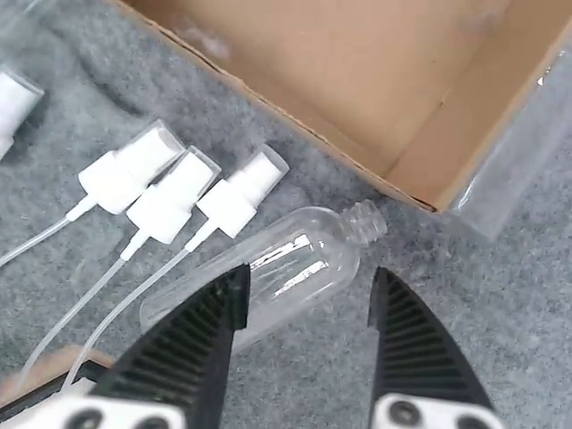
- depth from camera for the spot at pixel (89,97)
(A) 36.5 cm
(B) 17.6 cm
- (B)
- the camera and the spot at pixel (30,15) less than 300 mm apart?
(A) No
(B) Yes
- (B)
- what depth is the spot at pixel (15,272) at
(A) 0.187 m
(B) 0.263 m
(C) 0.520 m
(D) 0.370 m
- (A)
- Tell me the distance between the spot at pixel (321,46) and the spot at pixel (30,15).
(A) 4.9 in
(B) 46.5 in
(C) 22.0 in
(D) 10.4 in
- (A)
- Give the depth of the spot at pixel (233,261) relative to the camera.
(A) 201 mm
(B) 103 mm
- (A)
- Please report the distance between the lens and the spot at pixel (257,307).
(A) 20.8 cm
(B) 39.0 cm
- (A)
